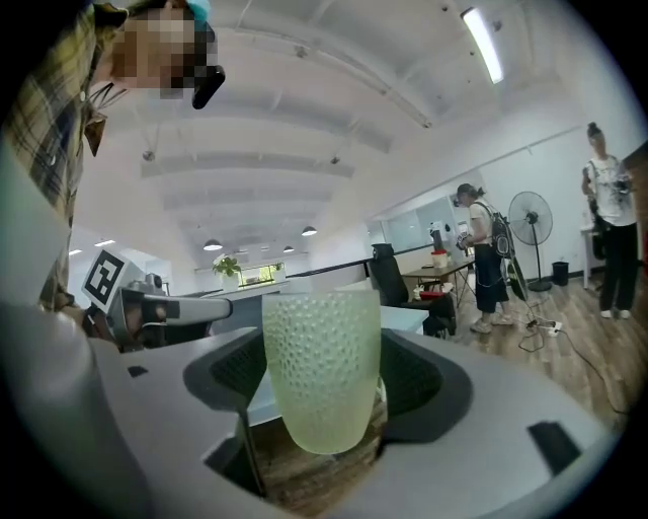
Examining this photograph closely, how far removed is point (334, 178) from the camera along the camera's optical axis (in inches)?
166.32

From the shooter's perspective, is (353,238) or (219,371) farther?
(353,238)

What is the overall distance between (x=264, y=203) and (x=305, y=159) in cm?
191.3

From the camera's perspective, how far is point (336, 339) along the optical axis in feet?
0.22

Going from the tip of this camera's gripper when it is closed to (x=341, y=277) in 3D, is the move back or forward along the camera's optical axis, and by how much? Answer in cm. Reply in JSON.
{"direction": "forward", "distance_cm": 126.5}

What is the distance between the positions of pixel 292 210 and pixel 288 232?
147.6cm

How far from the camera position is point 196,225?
12.832 feet

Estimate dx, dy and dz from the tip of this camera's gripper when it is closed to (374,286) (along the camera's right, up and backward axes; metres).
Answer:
(0.454, -0.231, -1.240)

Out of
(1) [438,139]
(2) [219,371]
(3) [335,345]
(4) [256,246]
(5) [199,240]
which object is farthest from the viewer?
(4) [256,246]

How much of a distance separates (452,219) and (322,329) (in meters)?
4.97

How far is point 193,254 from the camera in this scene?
4.75 metres

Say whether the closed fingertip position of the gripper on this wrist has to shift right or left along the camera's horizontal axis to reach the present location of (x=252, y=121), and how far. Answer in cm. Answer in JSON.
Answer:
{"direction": "left", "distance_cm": 119.0}

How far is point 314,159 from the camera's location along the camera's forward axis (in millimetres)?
3322

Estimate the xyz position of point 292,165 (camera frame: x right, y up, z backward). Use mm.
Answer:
(-811, 2189, -3377)

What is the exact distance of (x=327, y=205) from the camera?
213.77 inches

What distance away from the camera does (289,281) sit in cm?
57.7

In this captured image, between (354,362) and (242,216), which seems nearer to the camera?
(354,362)

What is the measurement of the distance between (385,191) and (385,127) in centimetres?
151.8

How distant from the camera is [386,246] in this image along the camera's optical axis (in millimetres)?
1446

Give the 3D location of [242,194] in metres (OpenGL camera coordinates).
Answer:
(-2.335, 1.726, -3.832)

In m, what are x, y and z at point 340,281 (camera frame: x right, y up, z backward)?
(0.139, -0.235, -1.362)

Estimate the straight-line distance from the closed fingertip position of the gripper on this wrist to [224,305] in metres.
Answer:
0.14

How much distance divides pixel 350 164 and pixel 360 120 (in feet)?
4.72

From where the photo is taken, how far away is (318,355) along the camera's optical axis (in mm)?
68

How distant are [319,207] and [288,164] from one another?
2.29m

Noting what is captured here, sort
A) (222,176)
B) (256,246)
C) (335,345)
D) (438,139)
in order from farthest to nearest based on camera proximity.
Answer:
(256,246) > (222,176) > (438,139) > (335,345)
